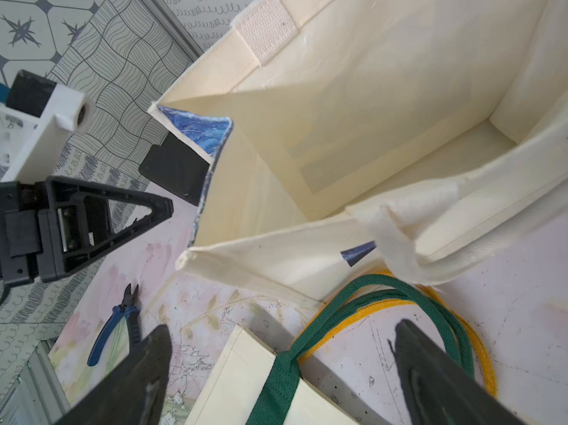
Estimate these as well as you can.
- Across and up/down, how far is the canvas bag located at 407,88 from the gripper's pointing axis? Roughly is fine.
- 0.13 m to the right and 0.06 m up
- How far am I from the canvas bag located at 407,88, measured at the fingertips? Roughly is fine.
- ~0.27 m
